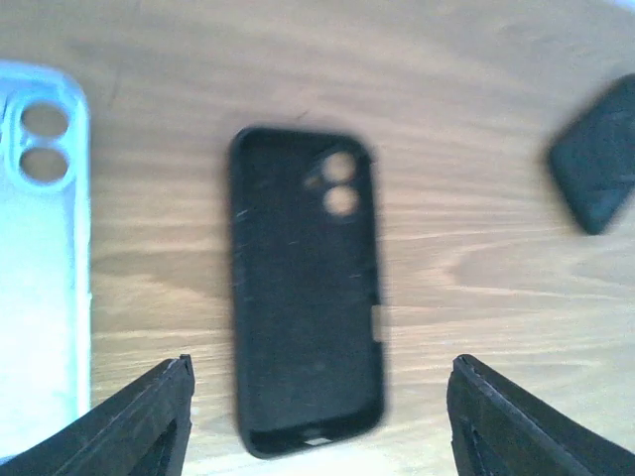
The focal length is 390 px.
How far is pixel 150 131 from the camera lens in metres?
0.182

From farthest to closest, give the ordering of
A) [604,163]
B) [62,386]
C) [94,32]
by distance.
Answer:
1. [604,163]
2. [94,32]
3. [62,386]

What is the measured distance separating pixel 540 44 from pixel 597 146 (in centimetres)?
9.4

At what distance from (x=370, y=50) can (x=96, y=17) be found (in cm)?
14.9

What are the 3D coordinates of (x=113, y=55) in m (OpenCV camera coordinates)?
(-0.094, -0.087, 0.178)

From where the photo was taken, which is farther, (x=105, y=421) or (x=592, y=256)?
(x=592, y=256)

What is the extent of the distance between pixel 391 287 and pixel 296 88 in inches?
4.93

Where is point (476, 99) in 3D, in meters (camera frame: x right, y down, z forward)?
(0.113, -0.101, 0.273)

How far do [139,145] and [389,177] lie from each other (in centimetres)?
13.8

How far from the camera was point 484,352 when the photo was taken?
0.255 meters

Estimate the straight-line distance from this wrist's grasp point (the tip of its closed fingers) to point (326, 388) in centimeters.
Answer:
11.3

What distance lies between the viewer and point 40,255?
0.506ft

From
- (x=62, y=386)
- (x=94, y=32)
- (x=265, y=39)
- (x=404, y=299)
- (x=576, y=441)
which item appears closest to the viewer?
(x=576, y=441)

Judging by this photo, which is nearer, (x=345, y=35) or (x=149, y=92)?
(x=149, y=92)

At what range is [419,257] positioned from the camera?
0.785ft

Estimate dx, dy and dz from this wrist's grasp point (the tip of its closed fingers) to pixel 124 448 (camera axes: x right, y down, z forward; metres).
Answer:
(-0.034, 0.001, -0.029)

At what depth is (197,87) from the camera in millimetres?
193

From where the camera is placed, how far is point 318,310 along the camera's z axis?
20.3cm

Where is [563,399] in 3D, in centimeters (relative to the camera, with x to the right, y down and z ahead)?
(18.1, 11.5, 28.2)

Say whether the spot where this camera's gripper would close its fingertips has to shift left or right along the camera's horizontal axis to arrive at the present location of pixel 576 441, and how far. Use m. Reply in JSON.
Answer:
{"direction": "right", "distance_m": 0.037}

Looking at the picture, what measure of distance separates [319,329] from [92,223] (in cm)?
11.8

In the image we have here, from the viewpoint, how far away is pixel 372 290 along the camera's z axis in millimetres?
218

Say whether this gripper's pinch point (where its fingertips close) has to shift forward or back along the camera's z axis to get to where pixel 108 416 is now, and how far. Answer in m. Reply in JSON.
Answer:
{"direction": "back", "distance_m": 0.030}

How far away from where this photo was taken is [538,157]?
0.295 m

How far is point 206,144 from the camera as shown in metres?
0.192

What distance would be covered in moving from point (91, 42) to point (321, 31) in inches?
4.78

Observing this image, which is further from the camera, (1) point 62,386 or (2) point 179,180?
(2) point 179,180
